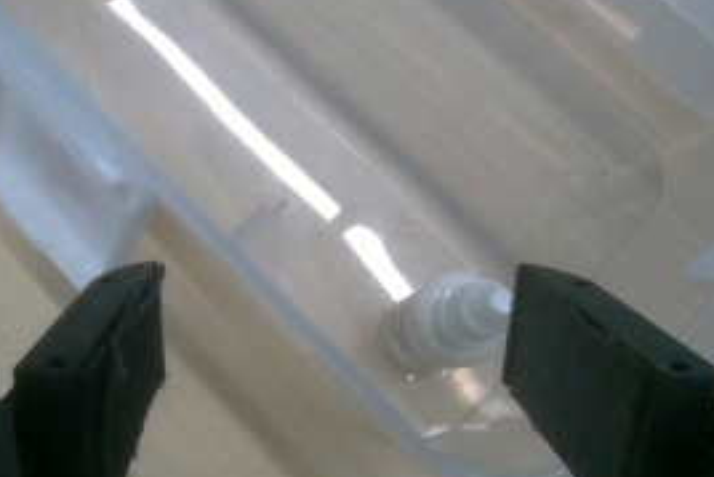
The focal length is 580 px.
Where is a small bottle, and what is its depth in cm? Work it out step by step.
Pixel: (446, 326)
Endpoints: (441, 277), (457, 366)
Size in the image = √((457 - 441)² + (366 - 277)²) = 90 px
Physical size ≈ 3.4 cm
Depth = focal length × physical size / size in the image = 580 × 3.4 / 90 = 21.9 cm
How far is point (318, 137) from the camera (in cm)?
25.1
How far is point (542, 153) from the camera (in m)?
0.252
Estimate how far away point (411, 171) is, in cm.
24.9
